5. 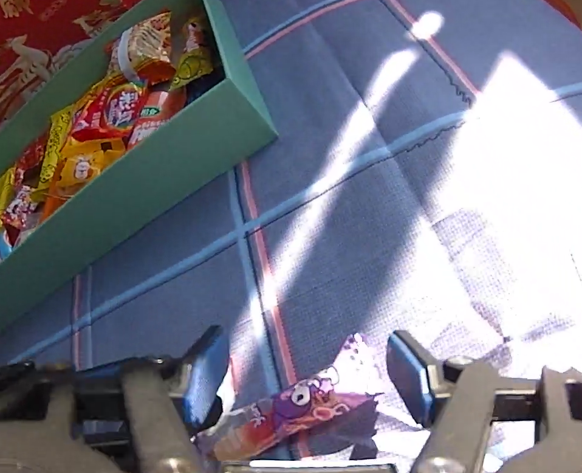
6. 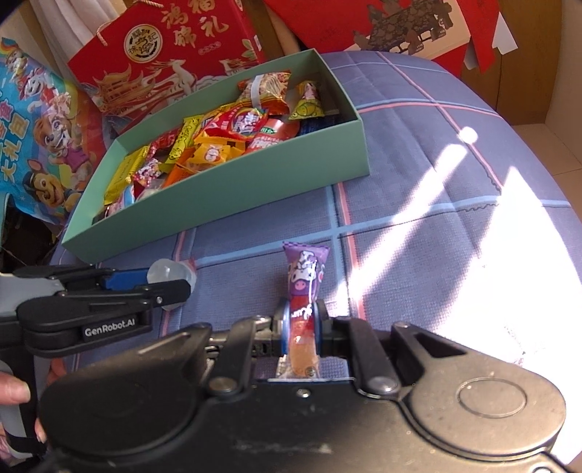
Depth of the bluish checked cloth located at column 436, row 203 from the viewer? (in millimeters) 196
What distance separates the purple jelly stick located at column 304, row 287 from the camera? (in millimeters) 141
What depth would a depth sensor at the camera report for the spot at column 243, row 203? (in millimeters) 244
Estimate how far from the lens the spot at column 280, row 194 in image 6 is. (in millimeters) 240
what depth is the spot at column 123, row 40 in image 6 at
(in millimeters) 274
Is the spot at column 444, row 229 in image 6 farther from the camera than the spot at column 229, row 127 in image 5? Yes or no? no
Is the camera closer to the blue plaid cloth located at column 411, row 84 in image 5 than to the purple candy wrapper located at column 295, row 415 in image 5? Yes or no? no
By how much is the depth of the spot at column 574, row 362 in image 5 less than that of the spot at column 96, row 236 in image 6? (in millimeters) 93
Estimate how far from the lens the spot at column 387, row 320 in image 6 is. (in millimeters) 161
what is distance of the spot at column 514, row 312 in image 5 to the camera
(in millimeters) 177
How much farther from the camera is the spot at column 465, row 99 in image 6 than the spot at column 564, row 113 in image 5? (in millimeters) 81
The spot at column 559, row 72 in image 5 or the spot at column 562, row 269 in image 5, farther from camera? spot at column 559, row 72 in image 5
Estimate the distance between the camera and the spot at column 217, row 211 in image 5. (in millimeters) 286
